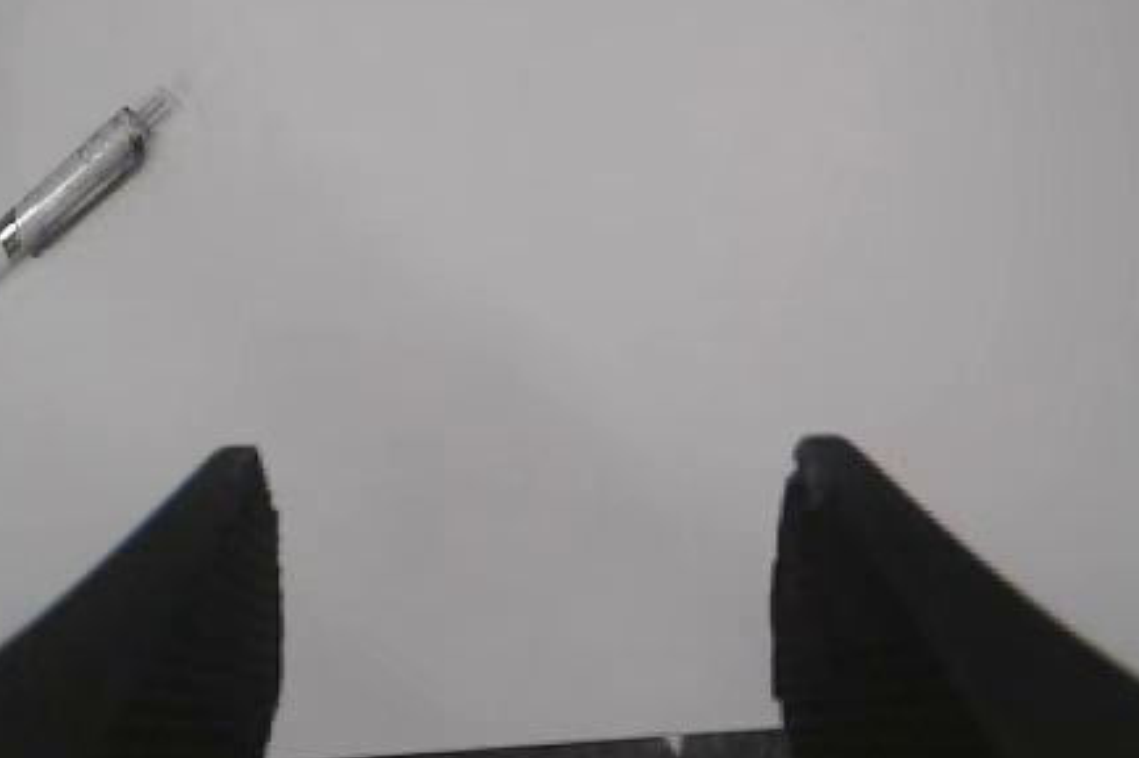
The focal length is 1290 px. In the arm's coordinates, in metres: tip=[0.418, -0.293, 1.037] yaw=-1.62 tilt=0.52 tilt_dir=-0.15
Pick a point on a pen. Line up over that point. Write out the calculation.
Pen: at (111, 153)
Going straight down, the gripper lands at: (455, 375)
Gap right in the picture ≈ -0.099 m
Gap up in the picture ≈ 0.065 m
Picture right, in the arm's axes = (cos(yaw), sin(yaw)) = (cos(-1.62), sin(-1.62)) = (-0.049, -0.999)
Picture up, in the arm's axes = (-sin(yaw), cos(yaw)) = (0.999, -0.049)
Move = gap right × picture right + gap up × picture up = -0.099 × (-0.049, -0.999) + 0.065 × (0.999, -0.049) = (0.070, 0.096) m
Goal = tip + move = (0.418, -0.293) + (0.070, 0.096) = (0.488, -0.197) m
Length of the move = √(0.070² + 0.096²) = 0.119 m
Lined up before moving (within 0.02 m)? 0.119 ≥ 0.02, so no
